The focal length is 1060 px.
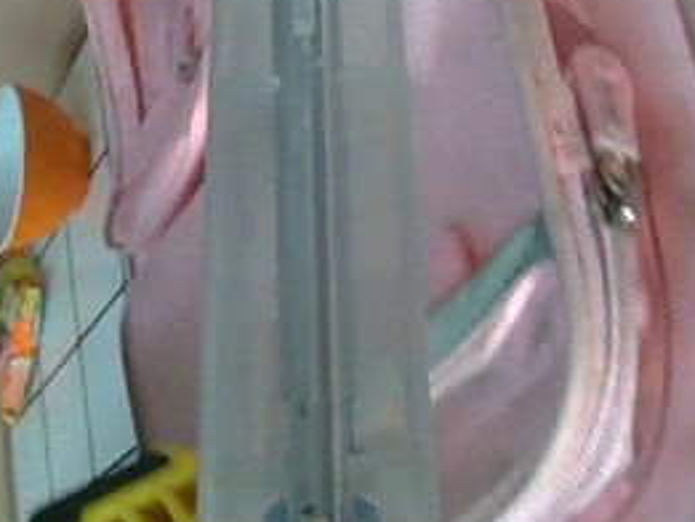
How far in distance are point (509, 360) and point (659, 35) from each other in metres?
0.07

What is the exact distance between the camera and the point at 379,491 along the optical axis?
0.08 m

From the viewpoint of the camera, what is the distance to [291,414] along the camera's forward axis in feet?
0.26

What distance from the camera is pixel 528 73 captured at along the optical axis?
0.22 m

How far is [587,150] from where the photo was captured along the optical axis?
0.718 feet

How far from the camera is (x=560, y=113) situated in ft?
0.72

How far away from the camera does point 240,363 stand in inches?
3.20

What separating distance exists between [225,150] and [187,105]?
0.30 metres

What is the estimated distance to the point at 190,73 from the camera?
377 millimetres

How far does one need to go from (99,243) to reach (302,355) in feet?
2.10

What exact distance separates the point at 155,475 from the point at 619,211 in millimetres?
131

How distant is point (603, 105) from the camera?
8.71 inches

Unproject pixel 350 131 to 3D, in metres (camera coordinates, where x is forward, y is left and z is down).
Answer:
(0.090, 0.000, -0.011)

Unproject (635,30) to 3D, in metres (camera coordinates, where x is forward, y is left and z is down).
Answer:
(0.222, -0.060, -0.048)

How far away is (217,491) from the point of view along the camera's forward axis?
3.02 inches

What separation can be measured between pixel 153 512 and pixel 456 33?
13.9 cm

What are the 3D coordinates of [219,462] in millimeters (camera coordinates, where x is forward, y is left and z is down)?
(78, 9, 15)
